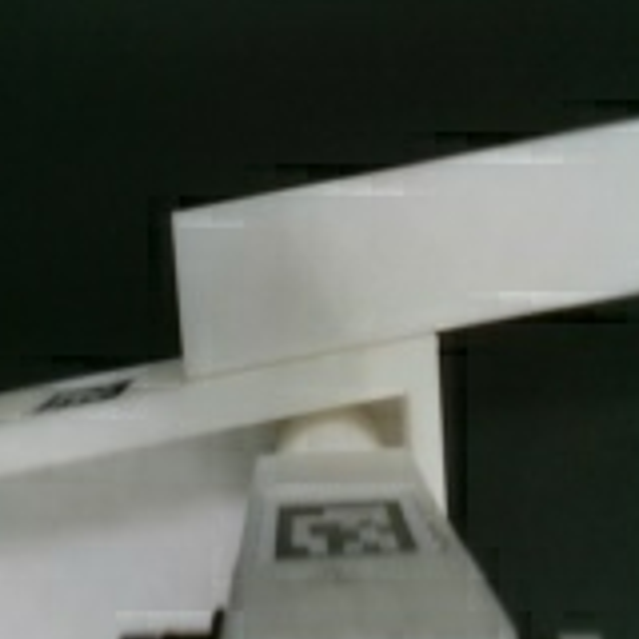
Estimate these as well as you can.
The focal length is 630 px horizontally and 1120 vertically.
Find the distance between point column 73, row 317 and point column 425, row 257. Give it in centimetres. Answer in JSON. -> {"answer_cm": 9.2}
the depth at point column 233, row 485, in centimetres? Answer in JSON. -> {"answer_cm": 16.4}
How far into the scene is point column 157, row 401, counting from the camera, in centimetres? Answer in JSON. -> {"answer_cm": 13.7}
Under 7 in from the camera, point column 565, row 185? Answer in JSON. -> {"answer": true}
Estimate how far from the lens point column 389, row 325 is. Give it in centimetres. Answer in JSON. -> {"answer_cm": 13.6}
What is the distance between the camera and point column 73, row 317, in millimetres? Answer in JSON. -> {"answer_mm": 165}
